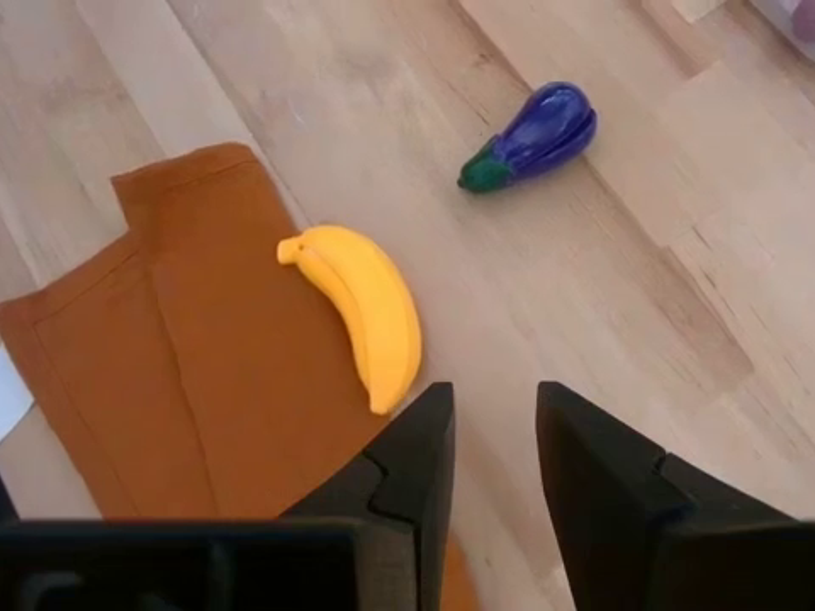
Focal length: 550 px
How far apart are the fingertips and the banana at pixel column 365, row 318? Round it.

15 centimeters

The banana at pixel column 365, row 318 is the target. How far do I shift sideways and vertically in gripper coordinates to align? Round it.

left: 5 centimeters and down: 4 centimeters

